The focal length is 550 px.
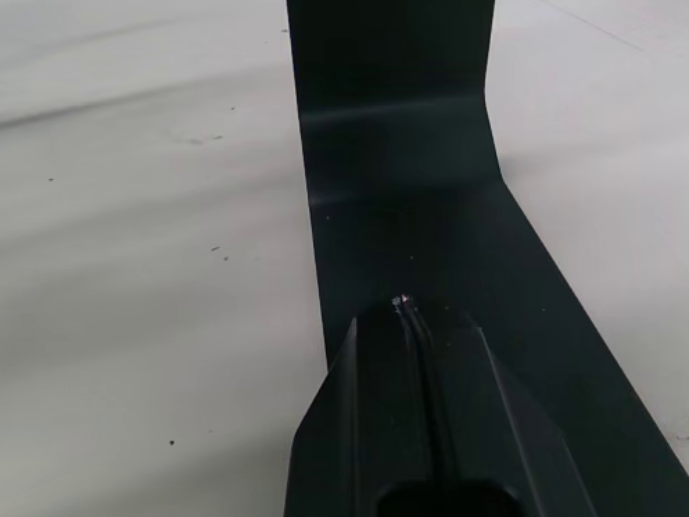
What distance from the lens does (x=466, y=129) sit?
0.132 m

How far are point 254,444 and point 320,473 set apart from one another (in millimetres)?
33

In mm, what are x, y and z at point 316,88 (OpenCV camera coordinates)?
(-6, -39, 126)

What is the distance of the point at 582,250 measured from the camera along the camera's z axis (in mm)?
121

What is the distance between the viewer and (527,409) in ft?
0.225

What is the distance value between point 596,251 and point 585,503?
7.4 centimetres

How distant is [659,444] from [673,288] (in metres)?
0.038

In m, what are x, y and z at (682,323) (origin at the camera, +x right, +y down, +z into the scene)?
(0.067, 0.013, 0.106)

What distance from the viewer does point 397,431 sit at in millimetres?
61

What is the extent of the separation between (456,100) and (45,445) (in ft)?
0.372

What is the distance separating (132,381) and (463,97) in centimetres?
9.8

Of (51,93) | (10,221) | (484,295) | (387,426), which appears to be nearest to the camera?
(387,426)

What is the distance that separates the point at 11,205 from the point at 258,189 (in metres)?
0.068

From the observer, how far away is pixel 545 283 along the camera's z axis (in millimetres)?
111

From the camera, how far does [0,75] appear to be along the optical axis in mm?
209

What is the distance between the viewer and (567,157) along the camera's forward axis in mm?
148

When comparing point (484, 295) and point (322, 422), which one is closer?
point (322, 422)

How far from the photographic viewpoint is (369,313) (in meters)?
0.084

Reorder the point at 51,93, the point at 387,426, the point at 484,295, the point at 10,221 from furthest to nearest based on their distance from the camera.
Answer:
the point at 51,93 → the point at 10,221 → the point at 484,295 → the point at 387,426

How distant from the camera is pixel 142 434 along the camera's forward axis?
0.096 meters

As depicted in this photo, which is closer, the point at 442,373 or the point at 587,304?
the point at 442,373

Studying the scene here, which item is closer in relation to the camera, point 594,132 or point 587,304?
point 587,304

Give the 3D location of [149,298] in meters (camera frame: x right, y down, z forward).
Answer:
(-0.043, 0.009, 0.119)
